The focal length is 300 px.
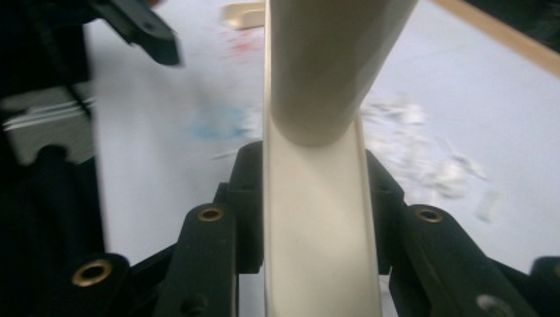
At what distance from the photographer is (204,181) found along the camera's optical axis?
23.5 cm

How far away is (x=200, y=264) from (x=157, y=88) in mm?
284

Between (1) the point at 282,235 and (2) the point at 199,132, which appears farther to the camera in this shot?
(2) the point at 199,132

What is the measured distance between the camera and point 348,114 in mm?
84

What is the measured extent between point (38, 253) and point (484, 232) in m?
0.326

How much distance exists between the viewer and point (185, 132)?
26.7cm

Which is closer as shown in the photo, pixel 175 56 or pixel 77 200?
pixel 175 56

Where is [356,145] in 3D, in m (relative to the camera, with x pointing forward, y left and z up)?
(0.091, -0.023, 0.004)

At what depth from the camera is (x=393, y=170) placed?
0.253 meters

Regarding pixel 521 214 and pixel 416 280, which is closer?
pixel 416 280

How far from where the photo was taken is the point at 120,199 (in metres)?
0.221

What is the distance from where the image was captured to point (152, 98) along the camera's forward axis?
29.4 cm

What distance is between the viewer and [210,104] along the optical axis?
0.292 meters

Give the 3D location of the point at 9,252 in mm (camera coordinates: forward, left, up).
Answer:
(208, 190, -66)

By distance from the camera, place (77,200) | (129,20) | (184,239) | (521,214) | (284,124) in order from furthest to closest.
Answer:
(77,200) → (521,214) → (129,20) → (284,124) → (184,239)

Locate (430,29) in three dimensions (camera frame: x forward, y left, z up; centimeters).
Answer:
(41.3, -20.6, 17.6)

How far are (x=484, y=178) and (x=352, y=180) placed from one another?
0.748 feet

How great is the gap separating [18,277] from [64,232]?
1.55 inches

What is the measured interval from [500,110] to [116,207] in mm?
371

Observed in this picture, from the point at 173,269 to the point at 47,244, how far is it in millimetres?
230

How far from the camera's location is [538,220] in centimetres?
23.1

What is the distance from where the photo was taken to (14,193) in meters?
0.255

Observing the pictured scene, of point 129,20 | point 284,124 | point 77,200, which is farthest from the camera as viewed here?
point 77,200
